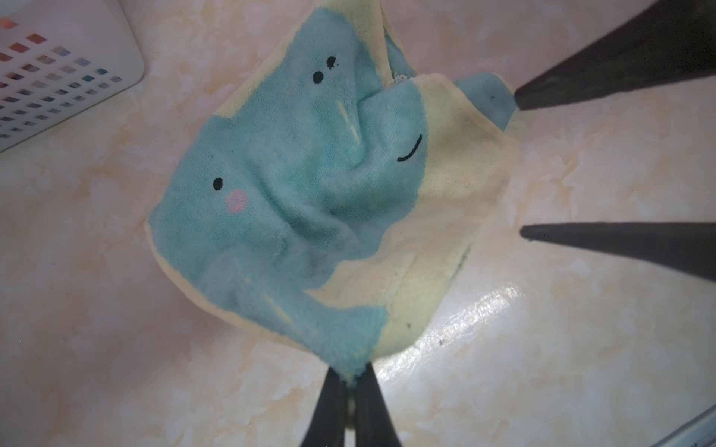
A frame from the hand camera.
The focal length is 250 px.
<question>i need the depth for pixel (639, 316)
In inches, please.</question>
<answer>Approx. 8 in.</answer>
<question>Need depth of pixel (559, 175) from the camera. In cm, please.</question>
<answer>Approx. 20 cm.</answer>
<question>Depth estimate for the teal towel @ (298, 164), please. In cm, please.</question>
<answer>Approx. 17 cm.</answer>
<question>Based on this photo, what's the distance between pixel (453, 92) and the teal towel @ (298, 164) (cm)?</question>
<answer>Approx. 12 cm.</answer>
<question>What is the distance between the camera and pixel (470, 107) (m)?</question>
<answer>Approx. 0.19 m.</answer>
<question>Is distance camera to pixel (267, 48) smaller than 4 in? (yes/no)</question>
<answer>No.</answer>
